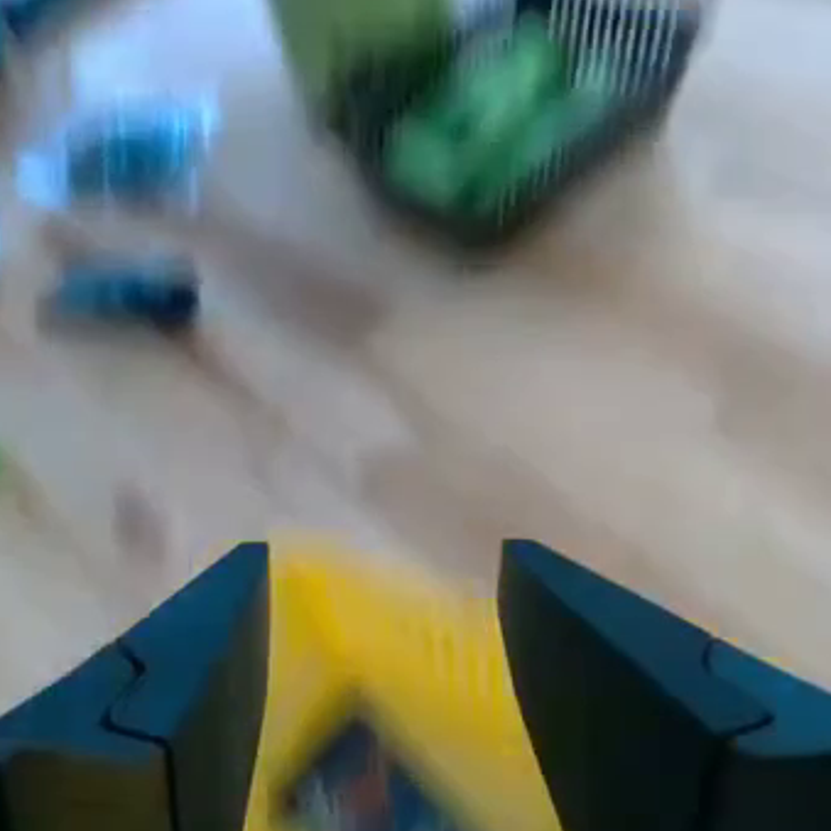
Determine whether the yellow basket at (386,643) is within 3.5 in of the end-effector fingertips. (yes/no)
No.
